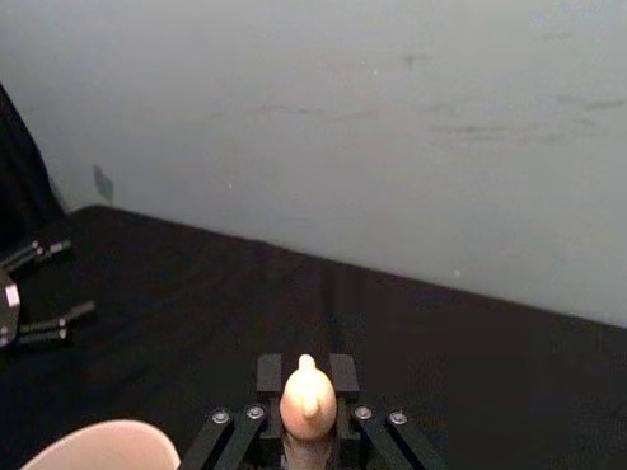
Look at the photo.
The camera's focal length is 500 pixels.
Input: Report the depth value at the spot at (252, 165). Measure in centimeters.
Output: It's about 57.5 cm away.
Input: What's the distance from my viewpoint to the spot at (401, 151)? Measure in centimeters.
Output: Roughly 44.2 cm from the viewpoint.
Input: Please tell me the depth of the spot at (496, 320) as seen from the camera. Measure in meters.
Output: It's roughly 0.435 m from the lens.
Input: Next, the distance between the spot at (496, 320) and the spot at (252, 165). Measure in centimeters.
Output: Close to 30.6 cm.
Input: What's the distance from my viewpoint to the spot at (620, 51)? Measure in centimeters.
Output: Its depth is about 30.7 cm.
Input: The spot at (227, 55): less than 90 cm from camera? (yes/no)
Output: Yes.
